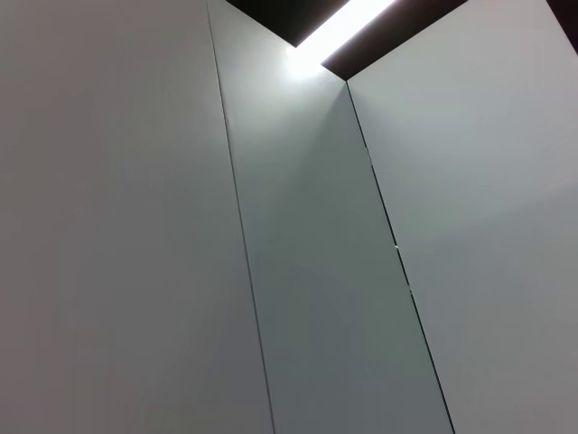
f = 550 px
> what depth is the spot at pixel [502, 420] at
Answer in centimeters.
90.5 cm
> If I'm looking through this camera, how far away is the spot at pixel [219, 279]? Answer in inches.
25.9 in
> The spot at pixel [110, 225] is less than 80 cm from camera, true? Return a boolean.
true
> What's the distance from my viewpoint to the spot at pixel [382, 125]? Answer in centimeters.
119.3 cm
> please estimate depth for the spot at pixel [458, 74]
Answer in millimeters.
1092 mm
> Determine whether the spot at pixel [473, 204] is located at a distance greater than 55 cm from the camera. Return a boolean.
true
